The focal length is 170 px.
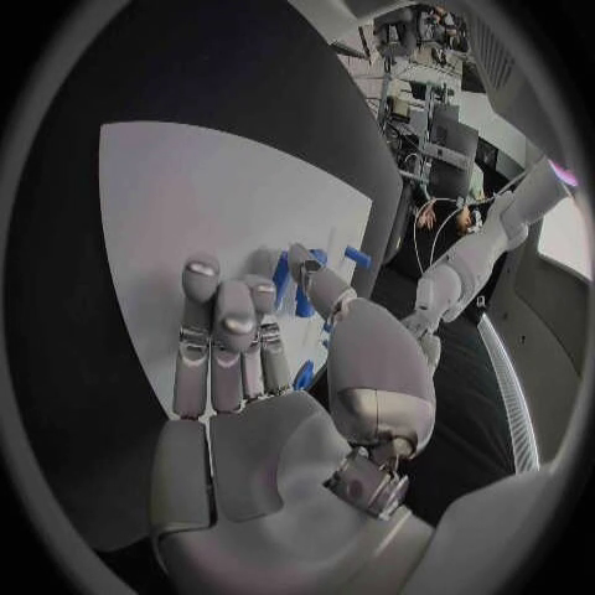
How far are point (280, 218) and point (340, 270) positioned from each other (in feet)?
0.574

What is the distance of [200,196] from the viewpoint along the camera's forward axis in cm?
8.8

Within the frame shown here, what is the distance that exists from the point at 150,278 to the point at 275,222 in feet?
0.346

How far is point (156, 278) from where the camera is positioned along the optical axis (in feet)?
0.280

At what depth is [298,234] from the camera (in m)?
0.173

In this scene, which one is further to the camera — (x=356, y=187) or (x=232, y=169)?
(x=356, y=187)

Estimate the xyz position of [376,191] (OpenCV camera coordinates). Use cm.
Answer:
(18.8, -19.1, 32.3)

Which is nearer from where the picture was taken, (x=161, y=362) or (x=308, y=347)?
(x=161, y=362)

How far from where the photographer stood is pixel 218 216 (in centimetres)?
10.4

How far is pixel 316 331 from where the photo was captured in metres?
0.315

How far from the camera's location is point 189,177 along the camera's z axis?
7.8 centimetres

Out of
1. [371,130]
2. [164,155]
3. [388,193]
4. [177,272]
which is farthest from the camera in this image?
[388,193]

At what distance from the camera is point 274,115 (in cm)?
9.9

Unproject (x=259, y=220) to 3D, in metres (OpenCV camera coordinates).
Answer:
(-0.027, -0.051, 0.130)

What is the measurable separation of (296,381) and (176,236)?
11.58 inches

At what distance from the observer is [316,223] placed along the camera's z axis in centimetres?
19.0

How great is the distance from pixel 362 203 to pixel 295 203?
0.189 metres

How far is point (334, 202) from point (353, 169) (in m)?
0.068

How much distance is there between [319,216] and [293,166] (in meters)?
0.065

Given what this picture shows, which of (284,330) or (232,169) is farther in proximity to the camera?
(284,330)

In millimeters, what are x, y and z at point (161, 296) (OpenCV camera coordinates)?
(-88, 0, 92)

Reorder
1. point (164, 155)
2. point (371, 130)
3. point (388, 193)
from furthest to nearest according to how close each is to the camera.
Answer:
point (388, 193)
point (371, 130)
point (164, 155)

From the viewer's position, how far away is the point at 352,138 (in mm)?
182
